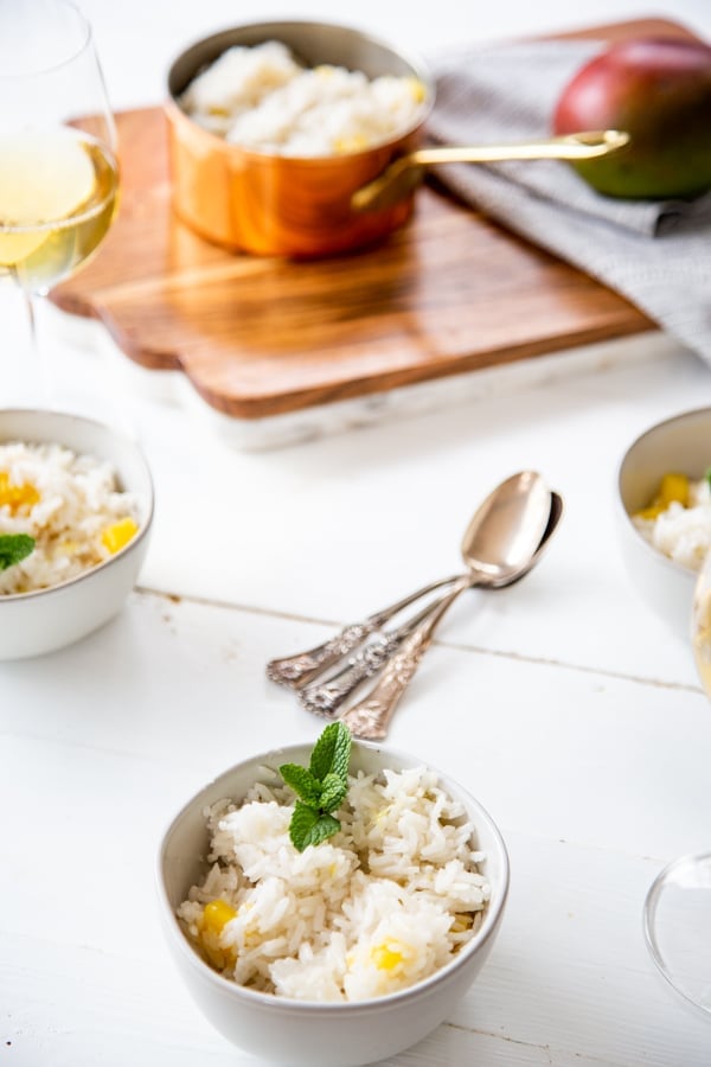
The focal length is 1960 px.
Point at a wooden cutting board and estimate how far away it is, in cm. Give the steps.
Pixel: (332, 299)
Edge pixels: (52, 294), (649, 323)
Size in pixels = √((649 - 52)² + (323 - 294)²) = 598 px
True size ≈ 28.6 cm
Depth = focal length · true size / size in pixels = 1960 · 28.6 / 598 = 93.7 cm
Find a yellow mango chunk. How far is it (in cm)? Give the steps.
Pixel: (213, 933)
Edge pixels: (213, 900), (218, 970)
Size in pixels = √((218 - 213)² + (970 - 900)²) = 70 px
True size ≈ 2.2 cm
Depth = focal length · true size / size in pixels = 1960 · 2.2 / 70 = 61.6 cm
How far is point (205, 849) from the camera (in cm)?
65.9
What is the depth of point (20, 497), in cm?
75.8
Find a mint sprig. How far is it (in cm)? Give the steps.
Pixel: (319, 787)
Edge pixels: (301, 851), (338, 722)
Size in pixels = √((338 - 301)² + (851 - 722)²) = 134 px
True size ≈ 4.5 cm
Depth = focal length · true size / size in pixels = 1960 · 4.5 / 134 = 65.8 cm
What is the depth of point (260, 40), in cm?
102.0
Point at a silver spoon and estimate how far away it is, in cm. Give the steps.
Pixel: (343, 641)
Edge pixels: (276, 682), (518, 476)
Size in pixels = √((518 - 276)² + (682 - 476)²) = 318 px
True size ≈ 12.4 cm
Depth = focal length · true size / size in pixels = 1960 · 12.4 / 318 = 76.4 cm
